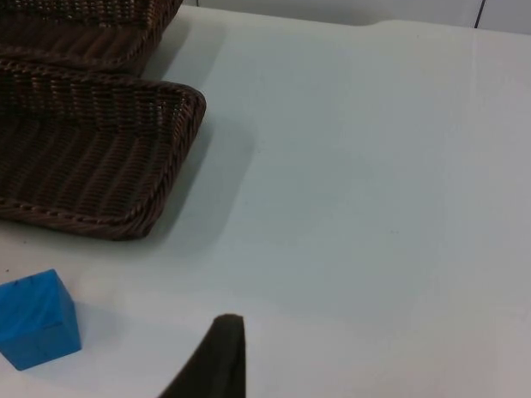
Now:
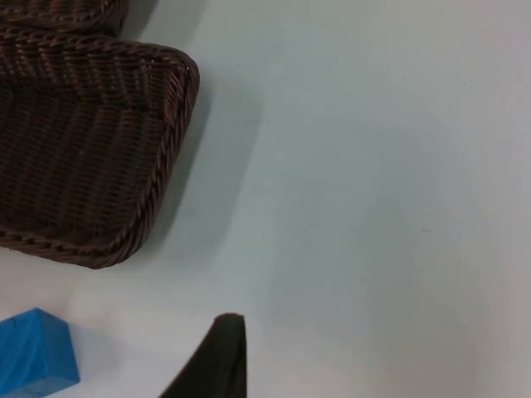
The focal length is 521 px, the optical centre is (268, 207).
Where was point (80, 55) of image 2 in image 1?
[105, 90]
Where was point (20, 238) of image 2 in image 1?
[44, 212]
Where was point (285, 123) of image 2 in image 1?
[273, 153]
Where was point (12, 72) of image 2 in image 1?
[42, 107]
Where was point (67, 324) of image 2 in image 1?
[73, 301]
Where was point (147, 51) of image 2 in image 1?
[164, 86]
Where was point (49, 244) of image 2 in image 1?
[70, 217]
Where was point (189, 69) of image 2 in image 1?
[198, 98]
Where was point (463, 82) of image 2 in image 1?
[419, 129]
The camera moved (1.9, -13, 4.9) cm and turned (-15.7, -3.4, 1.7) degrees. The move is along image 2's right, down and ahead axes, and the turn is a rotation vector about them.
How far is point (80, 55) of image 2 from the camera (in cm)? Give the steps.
Same point in image 1: (105, 90)
Lens distortion: small
With the camera's turn undone = (105, 90) rotated by (15.7, 3.4, -1.7) degrees = (117, -65)
Disparity in y = -65 - 55 = -120 px
Pixels from centre = -65 - 207 = -272 px
Depth = (focal length × move down - pixels from centre × move ahead) / disparity = (521 × (-13) - (-272) × 4.9) / (-120) = (-6773 - (-1332.8)) / (-120) = -5440.2 / (-120) = 45.3 cm
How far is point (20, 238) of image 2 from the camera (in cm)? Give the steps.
Same point in image 1: (44, 212)
Lens distortion: small
With the camera's turn undone = (44, 212) rotated by (15.7, 3.4, -1.7) degrees = (71, 74)
Disparity in y = 74 - 238 = -164 px
Pixels from centre = 74 - 207 = -133 px
Depth = (focal length × move down - pixels from centre × move ahead) / disparity = (521 × (-13) - (-133) × 4.9) / (-164) = (-6773 - (-651.7)) / (-164) = -6121.3 / (-164) = 37.3 cm
